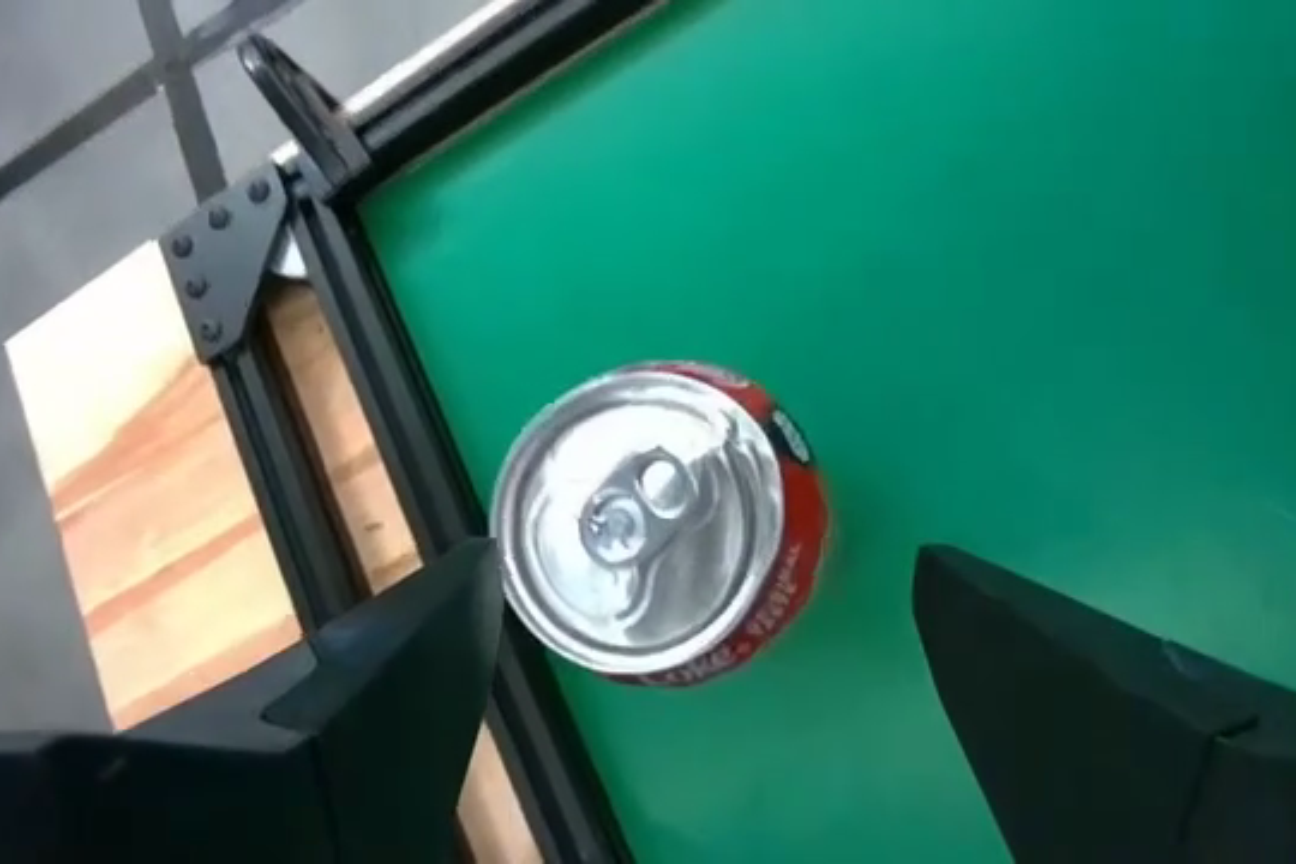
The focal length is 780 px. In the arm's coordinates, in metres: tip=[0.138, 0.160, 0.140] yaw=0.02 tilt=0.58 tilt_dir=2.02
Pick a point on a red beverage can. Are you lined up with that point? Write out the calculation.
Red beverage can: at (656, 522)
Where the gripper would land: (733, 574)
Offset right in the picture ≈ -0.013 m
Offset up in the picture ≈ 0.009 m
Picture right, in the arm's axes = (cos(yaw), sin(yaw)) = (cos(0.02), sin(0.02)) = (1.000, 0.020)
Picture up, in the arm's axes = (-sin(yaw), cos(yaw)) = (-0.020, 1.000)
Move = offset right · picture right + offset up · picture up = -0.013 · (1.000, 0.020) + 0.009 · (-0.020, 1.000) = (-0.013, 0.009) m
Target = tip + move = (0.138, 0.160) + (-0.013, 0.009) = (0.125, 0.169) m
Length of the move = √((-0.013)² + 0.009²) = 0.016 m
Lined up (within 0.02 m)? 0.016 < 0.02, so yes
